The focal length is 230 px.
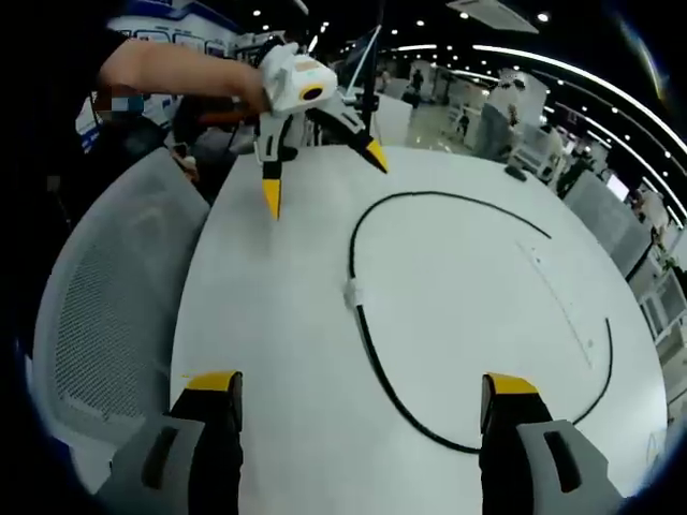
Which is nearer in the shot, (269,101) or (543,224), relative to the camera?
(269,101)

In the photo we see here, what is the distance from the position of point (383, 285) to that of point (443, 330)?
0.091 meters

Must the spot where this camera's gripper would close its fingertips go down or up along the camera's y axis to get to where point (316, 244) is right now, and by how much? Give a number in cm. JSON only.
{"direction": "up", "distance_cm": 9.3}

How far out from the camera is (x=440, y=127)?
3.915 meters

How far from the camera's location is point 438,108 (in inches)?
166.21

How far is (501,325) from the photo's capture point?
244 millimetres

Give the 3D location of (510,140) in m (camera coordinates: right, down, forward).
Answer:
(2.387, -1.906, 2.424)

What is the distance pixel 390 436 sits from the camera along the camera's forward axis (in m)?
0.161

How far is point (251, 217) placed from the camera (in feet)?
1.154

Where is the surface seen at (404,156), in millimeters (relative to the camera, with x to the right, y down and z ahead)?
(149, -316, 589)

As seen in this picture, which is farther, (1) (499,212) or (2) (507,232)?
(1) (499,212)

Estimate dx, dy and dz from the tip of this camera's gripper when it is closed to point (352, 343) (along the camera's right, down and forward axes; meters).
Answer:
(-0.004, 0.018, 0.098)

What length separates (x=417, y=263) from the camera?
0.306 m

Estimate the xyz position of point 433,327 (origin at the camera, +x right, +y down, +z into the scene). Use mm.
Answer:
(92, 70, 241)

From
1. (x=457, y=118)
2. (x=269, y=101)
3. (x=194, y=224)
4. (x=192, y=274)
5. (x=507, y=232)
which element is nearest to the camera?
(x=269, y=101)

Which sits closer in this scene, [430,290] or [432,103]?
[430,290]

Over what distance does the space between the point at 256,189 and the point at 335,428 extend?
430 millimetres

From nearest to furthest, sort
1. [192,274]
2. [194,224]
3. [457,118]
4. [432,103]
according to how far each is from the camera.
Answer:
1. [192,274]
2. [194,224]
3. [457,118]
4. [432,103]

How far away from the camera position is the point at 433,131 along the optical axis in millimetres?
3691

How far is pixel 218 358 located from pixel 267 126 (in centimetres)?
26.8

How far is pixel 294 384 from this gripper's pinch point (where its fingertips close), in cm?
10.0

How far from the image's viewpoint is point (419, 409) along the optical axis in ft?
0.588

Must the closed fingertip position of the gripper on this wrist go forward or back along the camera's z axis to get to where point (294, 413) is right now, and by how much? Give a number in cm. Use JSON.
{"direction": "forward", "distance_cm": 4.5}

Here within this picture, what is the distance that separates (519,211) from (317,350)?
57.0 cm

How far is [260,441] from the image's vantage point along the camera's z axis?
0.146m

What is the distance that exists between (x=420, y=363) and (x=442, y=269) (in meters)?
0.142

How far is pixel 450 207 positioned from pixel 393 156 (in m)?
0.262
